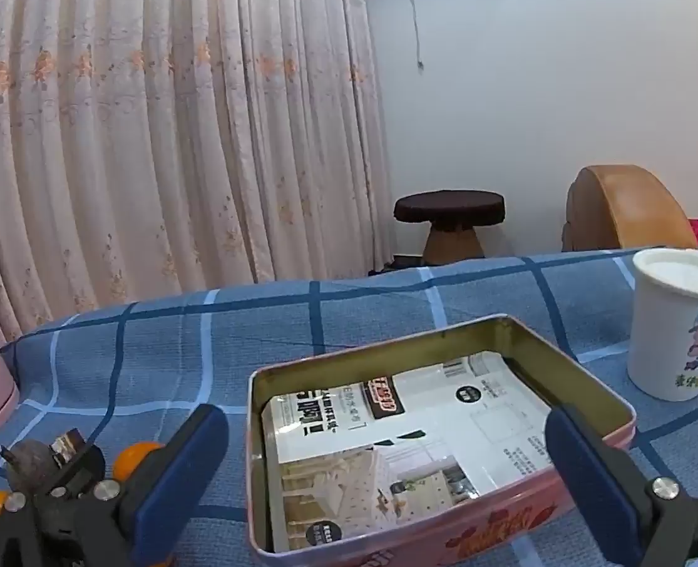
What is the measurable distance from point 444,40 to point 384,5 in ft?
1.640

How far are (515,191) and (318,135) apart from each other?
4.224 feet

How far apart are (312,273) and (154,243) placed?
92.3cm

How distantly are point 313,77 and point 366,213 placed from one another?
0.902m

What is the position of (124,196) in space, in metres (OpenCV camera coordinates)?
(-0.728, -0.282, 1.063)

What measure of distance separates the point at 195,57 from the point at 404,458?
143.2 centimetres

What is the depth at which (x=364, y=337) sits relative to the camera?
32.2 cm

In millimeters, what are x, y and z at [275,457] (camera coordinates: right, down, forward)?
(-51, 113, 232)

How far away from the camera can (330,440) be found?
0.794 ft

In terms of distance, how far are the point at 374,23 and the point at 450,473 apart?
2.759m

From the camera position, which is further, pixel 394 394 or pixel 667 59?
pixel 667 59

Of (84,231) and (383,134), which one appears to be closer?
(84,231)

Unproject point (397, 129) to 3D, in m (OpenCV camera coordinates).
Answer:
(0.315, -1.046, 2.448)

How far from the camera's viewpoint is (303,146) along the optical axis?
5.976 ft

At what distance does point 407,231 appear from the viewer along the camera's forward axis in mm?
2659

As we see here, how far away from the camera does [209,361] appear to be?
32.7 cm

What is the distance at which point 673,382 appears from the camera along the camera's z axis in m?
0.198

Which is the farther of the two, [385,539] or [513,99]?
[513,99]

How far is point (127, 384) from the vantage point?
1.032 ft

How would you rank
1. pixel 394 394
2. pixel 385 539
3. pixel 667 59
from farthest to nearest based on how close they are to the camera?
pixel 667 59
pixel 394 394
pixel 385 539

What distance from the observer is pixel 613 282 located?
312mm

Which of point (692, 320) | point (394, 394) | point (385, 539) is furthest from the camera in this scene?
point (394, 394)

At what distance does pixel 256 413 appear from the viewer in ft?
0.781
